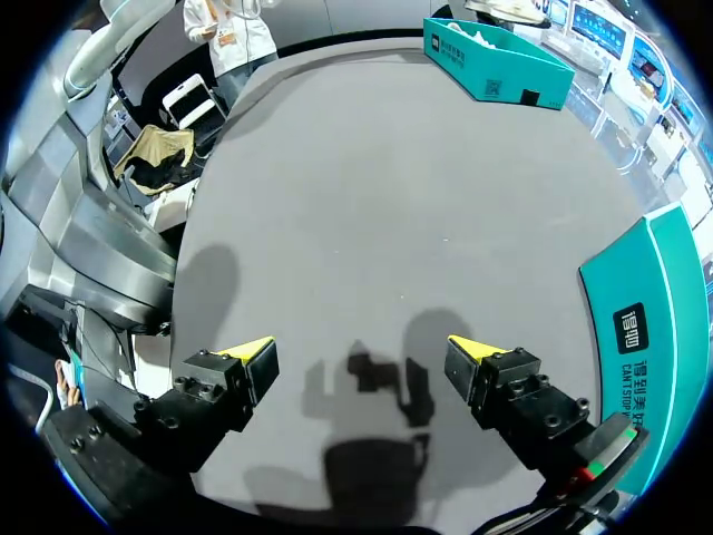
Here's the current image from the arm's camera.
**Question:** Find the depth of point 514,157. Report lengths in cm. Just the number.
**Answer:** 31.4

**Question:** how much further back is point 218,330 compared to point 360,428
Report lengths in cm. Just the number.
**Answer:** 6.3

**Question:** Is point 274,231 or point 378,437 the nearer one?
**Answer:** point 378,437

